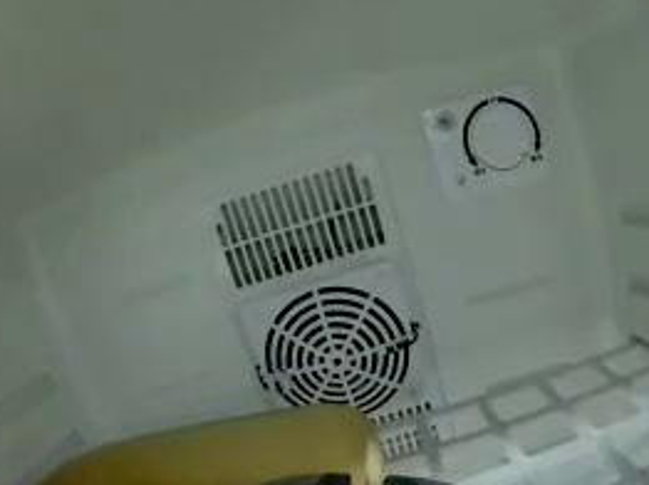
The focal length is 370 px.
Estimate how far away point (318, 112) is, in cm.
19.1
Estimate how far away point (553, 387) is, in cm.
20.3
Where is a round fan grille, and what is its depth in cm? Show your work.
Position in the image: (335, 347)
Endpoints: (265, 339), (408, 354)
Apparent span = sqrt((408 - 265)^2 + (354 - 339)^2) = 144 px
Physical span: about 8.4 cm
Distance = focal length * physical span / apparent span = 370 * 8.4 / 144 = 21.6 cm
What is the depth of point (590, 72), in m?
0.171
